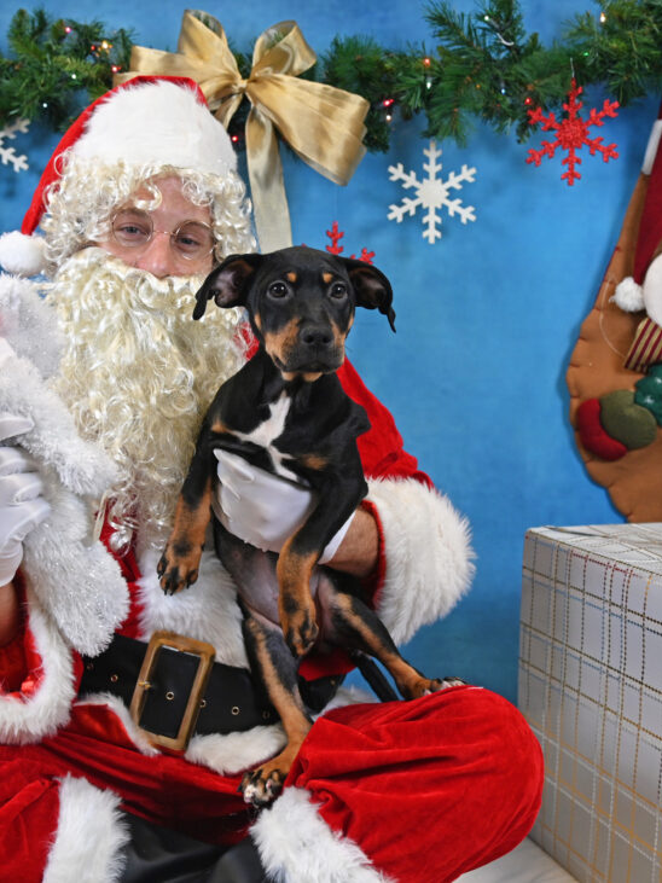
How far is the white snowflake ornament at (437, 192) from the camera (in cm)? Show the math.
Endpoints: (432, 141), (432, 243)
Actual span ~ 31.2 cm
Span in the image = 243 - 141 = 102 px
Focal length ~ 820 px
Distance from the camera = focal length * actual span / span in the image = 820 * 31.2 / 102 = 250.8 cm
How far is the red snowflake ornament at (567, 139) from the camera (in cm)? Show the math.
Endpoints: (572, 79), (572, 185)
Actual span ~ 31.5 cm
Span in the image = 185 - 79 = 106 px
Distance from the camera = focal length * actual span / span in the image = 820 * 31.5 / 106 = 243.7 cm
